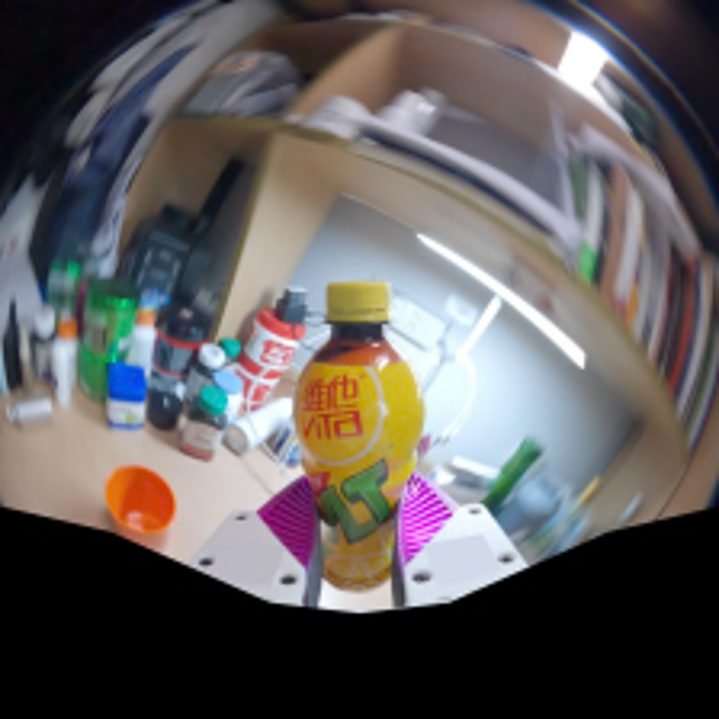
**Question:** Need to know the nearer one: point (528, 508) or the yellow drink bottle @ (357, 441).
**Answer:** the yellow drink bottle @ (357, 441)

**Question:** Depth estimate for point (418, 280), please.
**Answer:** 0.619 m

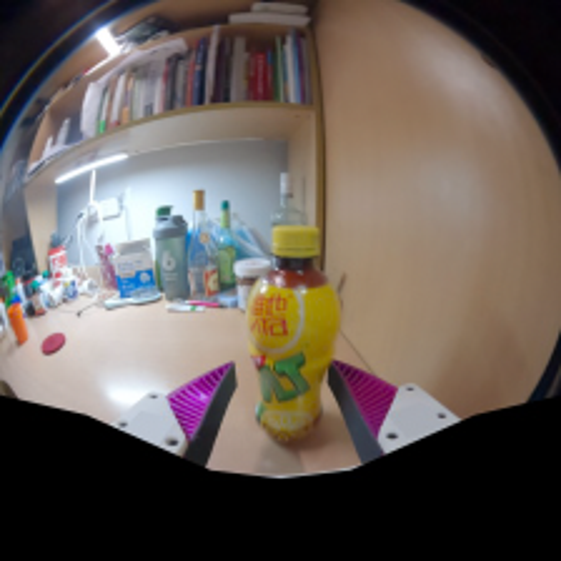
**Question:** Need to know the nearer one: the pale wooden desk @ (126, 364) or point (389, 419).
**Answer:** point (389, 419)

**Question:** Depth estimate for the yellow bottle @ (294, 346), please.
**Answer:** 0.118 m

